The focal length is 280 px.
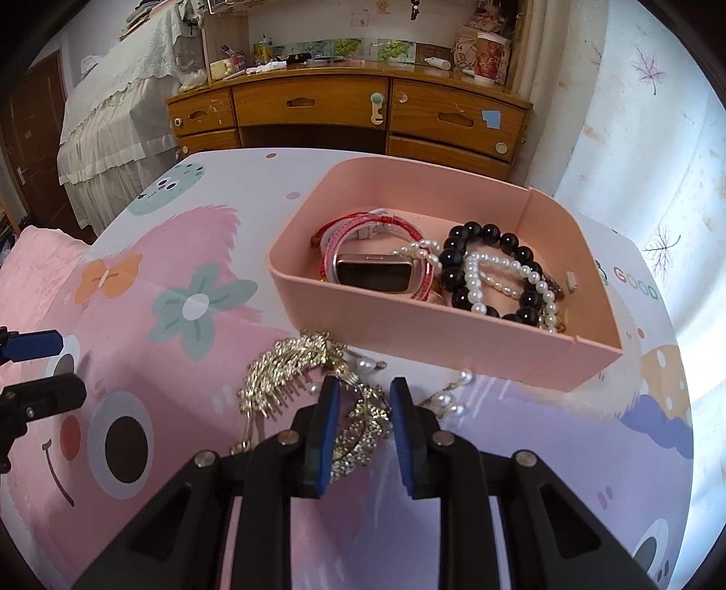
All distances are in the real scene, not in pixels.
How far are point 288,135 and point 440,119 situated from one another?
44.3 centimetres

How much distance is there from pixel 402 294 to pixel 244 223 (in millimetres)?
145

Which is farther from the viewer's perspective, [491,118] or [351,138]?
[351,138]

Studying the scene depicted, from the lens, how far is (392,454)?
113mm

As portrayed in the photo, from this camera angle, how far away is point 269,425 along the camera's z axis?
0.119 m

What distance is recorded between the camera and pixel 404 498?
3.98 inches

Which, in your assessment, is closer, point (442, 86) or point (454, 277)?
point (454, 277)

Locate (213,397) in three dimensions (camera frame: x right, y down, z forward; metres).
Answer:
(-0.079, 0.044, 0.125)

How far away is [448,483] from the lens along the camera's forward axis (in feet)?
0.197

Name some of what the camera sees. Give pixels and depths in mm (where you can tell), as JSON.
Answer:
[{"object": "pink watch", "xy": [377, 272], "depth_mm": 147}, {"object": "black bead bracelet", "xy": [481, 236]}, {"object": "pearl bracelet", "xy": [508, 272]}, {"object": "pink box", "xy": [409, 336], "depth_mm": 122}]

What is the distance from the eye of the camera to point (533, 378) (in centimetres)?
12.5

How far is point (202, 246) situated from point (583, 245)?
0.275m

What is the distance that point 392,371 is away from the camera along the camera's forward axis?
0.447ft

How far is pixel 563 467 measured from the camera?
103 mm

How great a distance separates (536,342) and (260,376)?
0.130 metres

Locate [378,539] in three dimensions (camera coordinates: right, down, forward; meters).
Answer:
(0.006, 0.097, 0.090)

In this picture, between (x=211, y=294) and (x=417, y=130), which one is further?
(x=417, y=130)

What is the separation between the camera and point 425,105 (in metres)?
0.525
